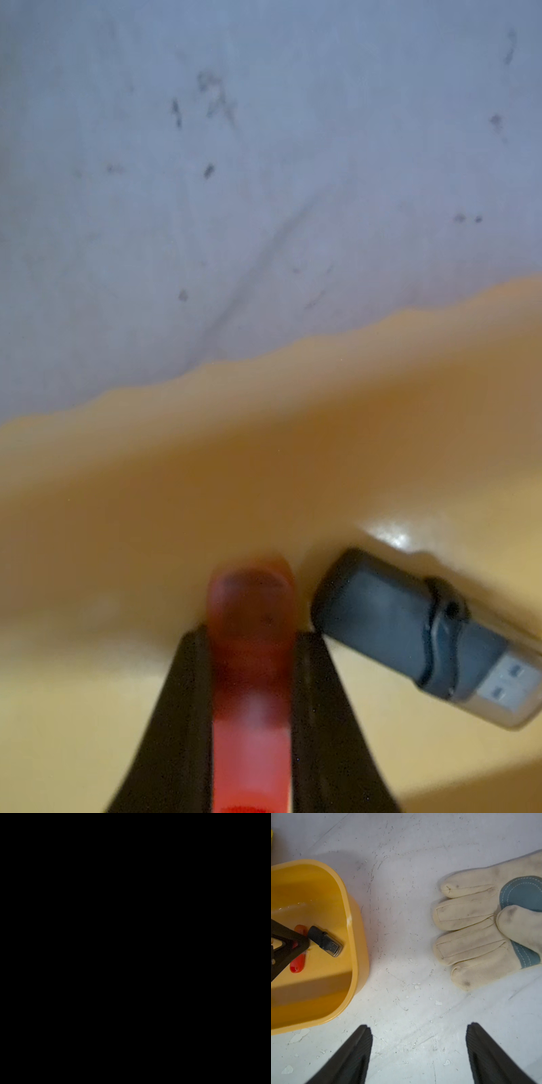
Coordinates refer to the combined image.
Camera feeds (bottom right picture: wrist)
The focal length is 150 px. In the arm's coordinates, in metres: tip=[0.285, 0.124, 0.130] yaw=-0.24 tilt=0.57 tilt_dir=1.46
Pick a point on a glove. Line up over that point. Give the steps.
Glove: at (532, 911)
Where the gripper would land: (425, 994)
Offset right in the picture ≈ 0.134 m
Offset up in the picture ≈ 0.101 m
Picture right, in the arm's axes = (cos(yaw), sin(yaw)) = (cos(-0.24), sin(-0.24)) = (0.971, -0.238)
Picture up, in the arm's axes = (-sin(yaw), cos(yaw)) = (0.238, 0.971)
Move = offset right × picture right + offset up × picture up = 0.134 × (0.971, -0.238) + 0.101 × (0.238, 0.971) = (0.154, 0.066) m
Goal = tip + move = (0.285, 0.124) + (0.154, 0.066) = (0.439, 0.190) m
Distance to move = √(0.154² + 0.066²) = 0.168 m
Lined up before the move (within 0.02 m)? 0.168 ≥ 0.02, so no
